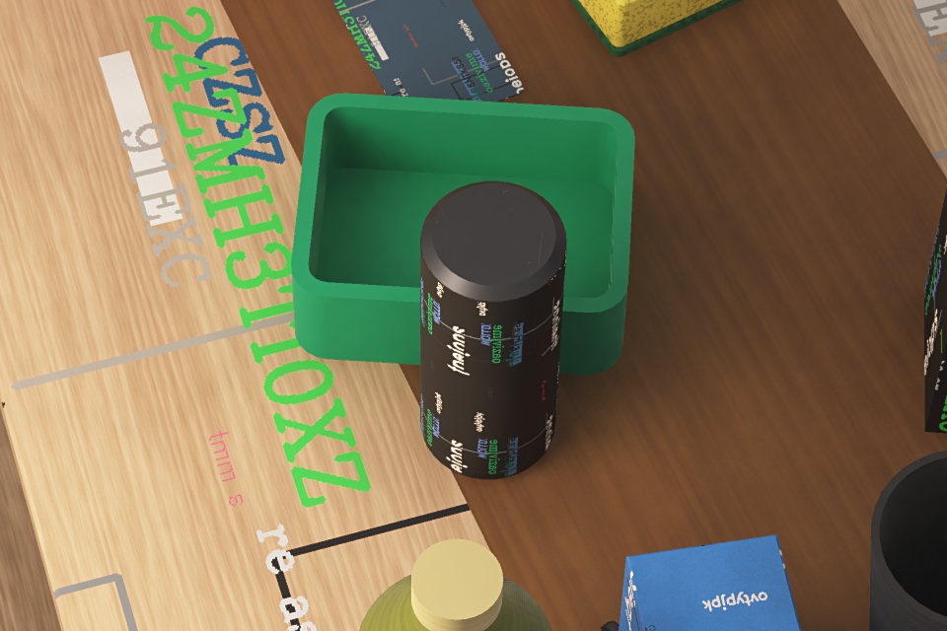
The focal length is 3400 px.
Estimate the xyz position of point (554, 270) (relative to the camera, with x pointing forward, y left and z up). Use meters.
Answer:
(1.223, -0.029, 0.016)

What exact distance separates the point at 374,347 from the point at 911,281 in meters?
0.22

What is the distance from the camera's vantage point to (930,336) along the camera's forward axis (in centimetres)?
134.1

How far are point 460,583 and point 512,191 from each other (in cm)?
18.7

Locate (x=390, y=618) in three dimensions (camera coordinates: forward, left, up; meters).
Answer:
(1.137, 0.028, -0.101)

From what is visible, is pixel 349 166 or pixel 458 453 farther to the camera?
pixel 349 166

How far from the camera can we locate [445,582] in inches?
43.59

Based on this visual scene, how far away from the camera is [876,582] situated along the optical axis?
1200 millimetres

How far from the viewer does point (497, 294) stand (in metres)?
1.22

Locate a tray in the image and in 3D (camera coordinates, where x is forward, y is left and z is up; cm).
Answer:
(416, 163), at (139.8, 2.3, 6.3)

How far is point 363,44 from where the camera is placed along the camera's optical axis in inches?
56.75

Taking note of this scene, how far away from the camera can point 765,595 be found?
1212 mm

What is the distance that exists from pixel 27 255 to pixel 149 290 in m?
0.05

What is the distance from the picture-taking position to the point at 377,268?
1376mm

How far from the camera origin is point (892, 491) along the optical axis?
1.20 m

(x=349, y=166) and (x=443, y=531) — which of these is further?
(x=349, y=166)

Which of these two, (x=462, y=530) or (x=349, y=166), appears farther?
(x=349, y=166)

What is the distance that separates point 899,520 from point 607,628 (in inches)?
4.93
